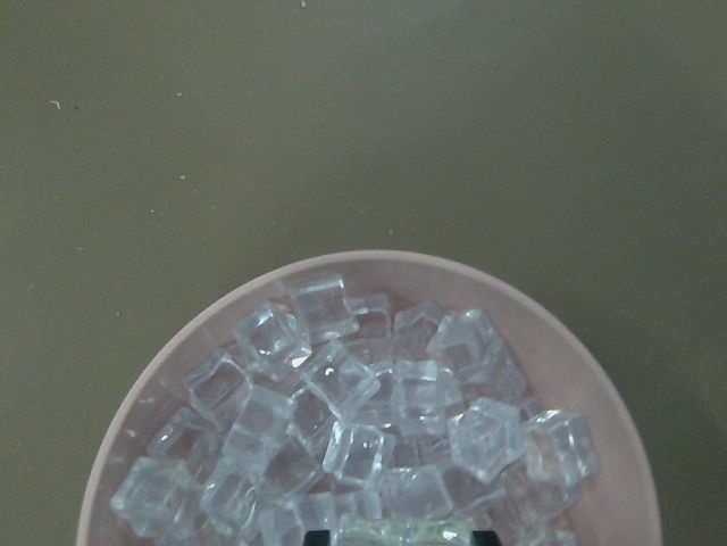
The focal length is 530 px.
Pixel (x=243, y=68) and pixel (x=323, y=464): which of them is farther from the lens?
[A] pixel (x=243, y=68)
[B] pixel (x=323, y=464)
[A] pixel (x=243, y=68)

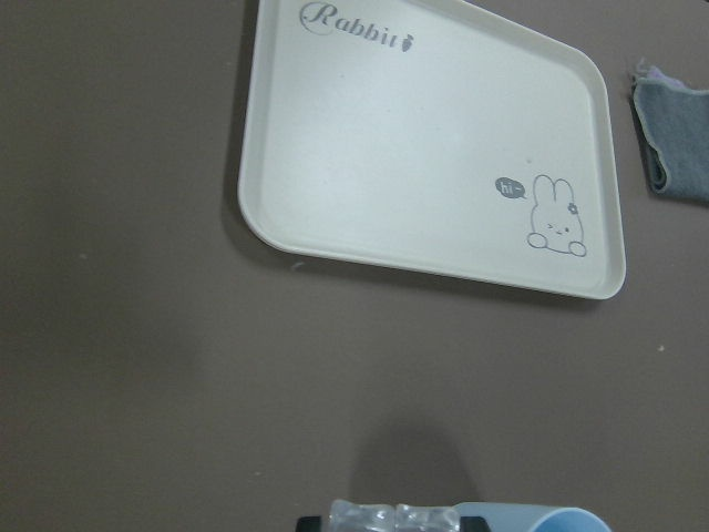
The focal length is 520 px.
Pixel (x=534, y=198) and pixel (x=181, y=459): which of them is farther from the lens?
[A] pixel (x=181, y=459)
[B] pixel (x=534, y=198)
[B] pixel (x=534, y=198)

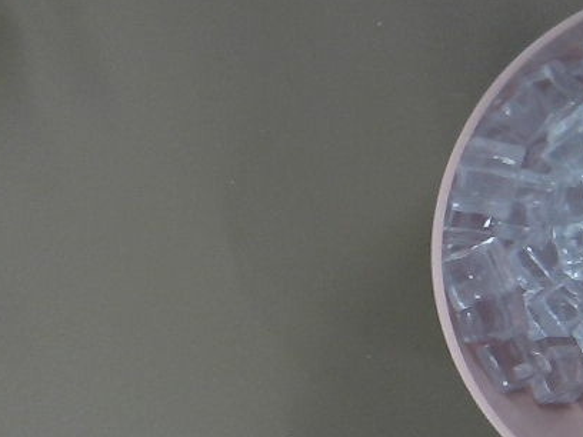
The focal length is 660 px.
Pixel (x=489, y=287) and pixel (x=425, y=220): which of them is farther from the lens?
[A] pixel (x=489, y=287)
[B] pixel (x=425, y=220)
[B] pixel (x=425, y=220)

